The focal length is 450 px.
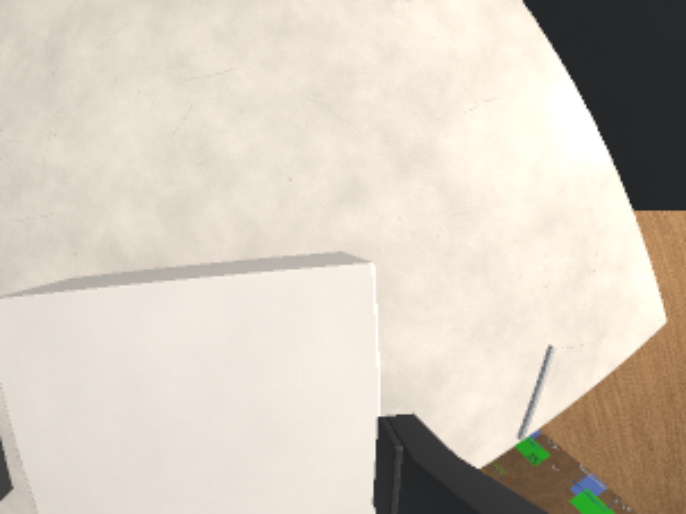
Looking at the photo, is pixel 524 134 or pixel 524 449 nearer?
pixel 524 134

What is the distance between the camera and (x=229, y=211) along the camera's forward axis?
0.791ft

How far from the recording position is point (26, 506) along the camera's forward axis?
0.231 m

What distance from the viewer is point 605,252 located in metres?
0.274

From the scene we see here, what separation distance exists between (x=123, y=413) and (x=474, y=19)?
0.952 feet

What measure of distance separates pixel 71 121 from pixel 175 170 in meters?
0.075

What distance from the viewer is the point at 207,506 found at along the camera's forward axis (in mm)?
158

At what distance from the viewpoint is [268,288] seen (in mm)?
156

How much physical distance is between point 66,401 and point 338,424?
109 mm

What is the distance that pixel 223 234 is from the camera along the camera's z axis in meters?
0.241

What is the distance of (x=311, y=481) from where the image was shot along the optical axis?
0.533 ft

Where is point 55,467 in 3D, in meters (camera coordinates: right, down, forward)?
(-0.120, 0.089, 0.148)

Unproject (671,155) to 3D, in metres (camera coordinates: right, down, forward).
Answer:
(0.389, -0.126, 0.428)

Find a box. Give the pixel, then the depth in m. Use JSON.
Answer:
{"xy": [198, 410], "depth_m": 0.155}

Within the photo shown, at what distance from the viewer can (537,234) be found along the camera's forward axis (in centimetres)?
26.6

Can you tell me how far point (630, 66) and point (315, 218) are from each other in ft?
1.424

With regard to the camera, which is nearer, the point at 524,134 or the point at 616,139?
the point at 524,134
